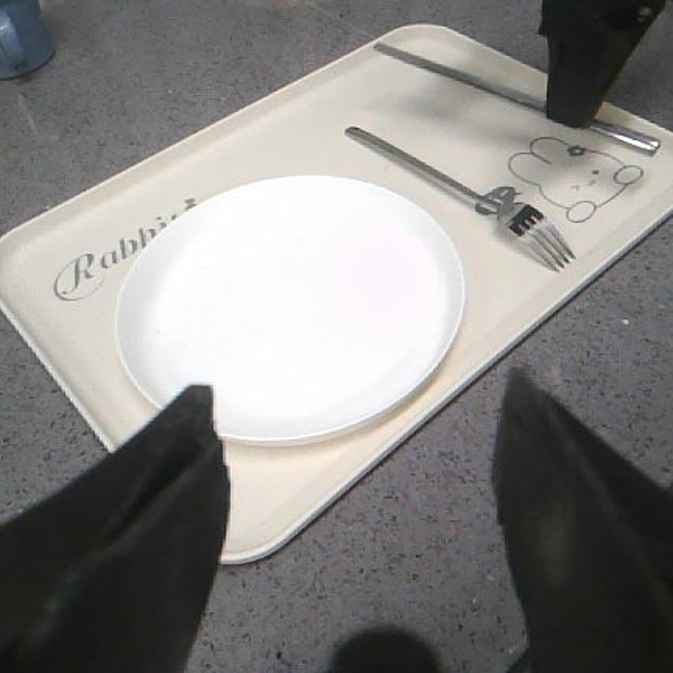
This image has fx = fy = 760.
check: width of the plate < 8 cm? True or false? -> false
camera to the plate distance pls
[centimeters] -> about 41.9 cm
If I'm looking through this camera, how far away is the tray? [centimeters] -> about 45.0 cm
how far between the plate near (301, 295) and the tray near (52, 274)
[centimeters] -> about 15.2 cm
